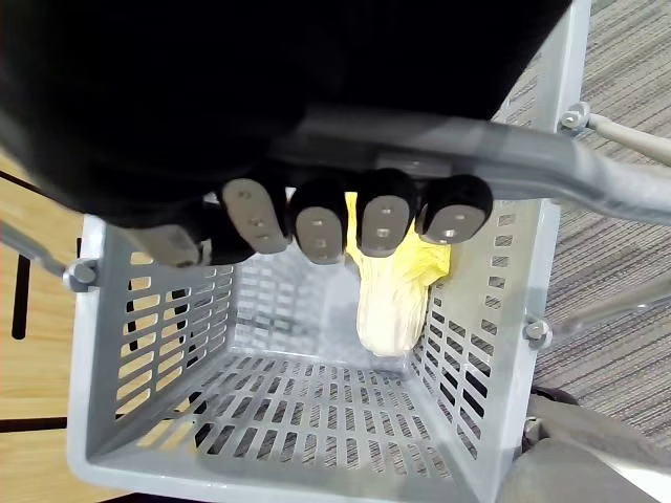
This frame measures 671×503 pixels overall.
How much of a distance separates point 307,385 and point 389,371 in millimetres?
101

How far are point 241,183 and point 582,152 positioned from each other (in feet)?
0.249

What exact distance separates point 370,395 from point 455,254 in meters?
0.151

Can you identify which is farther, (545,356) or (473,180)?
(545,356)

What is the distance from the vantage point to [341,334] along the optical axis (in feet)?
1.193

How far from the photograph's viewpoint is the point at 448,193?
0.245ft

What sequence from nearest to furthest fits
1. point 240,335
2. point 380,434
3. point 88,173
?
1. point 88,173
2. point 380,434
3. point 240,335

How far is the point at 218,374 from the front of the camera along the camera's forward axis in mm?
296

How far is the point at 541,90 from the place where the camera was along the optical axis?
0.511ft

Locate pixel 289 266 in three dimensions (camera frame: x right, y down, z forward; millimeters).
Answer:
(-44, 3, 365)

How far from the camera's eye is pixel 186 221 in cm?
8.0

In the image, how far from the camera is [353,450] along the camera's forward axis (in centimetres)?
22.2

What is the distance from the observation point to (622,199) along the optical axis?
0.243 ft

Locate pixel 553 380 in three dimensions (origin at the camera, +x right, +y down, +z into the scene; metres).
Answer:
(0.368, 0.191, 0.511)

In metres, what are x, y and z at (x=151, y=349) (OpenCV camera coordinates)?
(-0.128, 0.062, 0.228)

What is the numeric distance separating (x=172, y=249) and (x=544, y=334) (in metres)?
0.166

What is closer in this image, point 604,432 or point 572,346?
point 604,432

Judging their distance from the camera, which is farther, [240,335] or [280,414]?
[240,335]

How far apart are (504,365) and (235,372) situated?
234mm

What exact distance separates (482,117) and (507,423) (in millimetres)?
159

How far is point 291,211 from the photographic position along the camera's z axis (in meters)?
0.082

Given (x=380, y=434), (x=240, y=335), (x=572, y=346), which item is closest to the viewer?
(x=380, y=434)

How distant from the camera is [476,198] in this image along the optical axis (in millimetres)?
74
